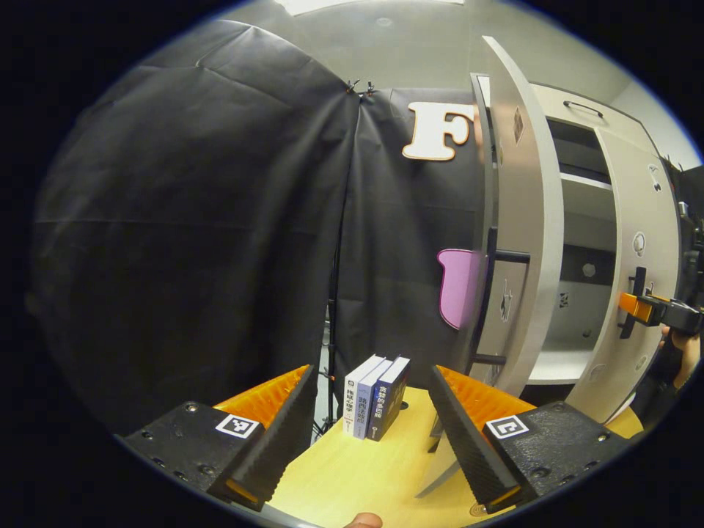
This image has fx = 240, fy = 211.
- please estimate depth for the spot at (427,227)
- 25.7 inches.
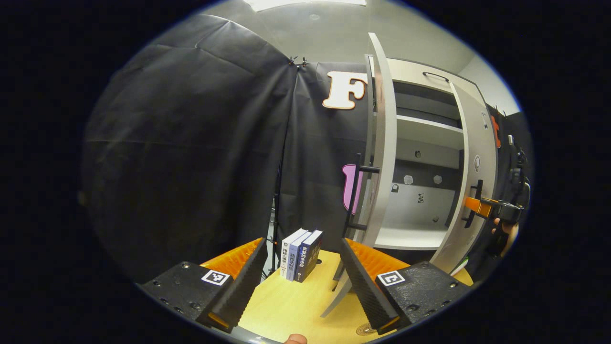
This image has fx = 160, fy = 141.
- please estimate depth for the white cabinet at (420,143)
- 21.1 inches.
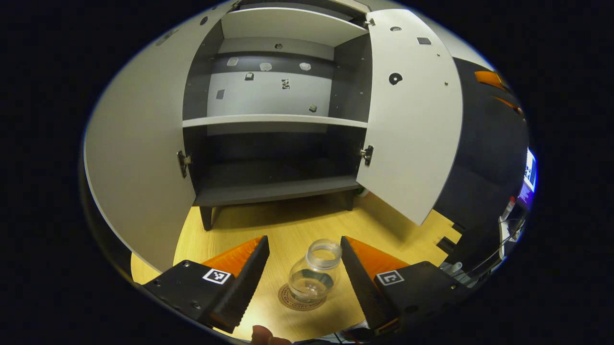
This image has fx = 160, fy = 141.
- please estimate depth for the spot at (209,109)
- 16.5 inches.
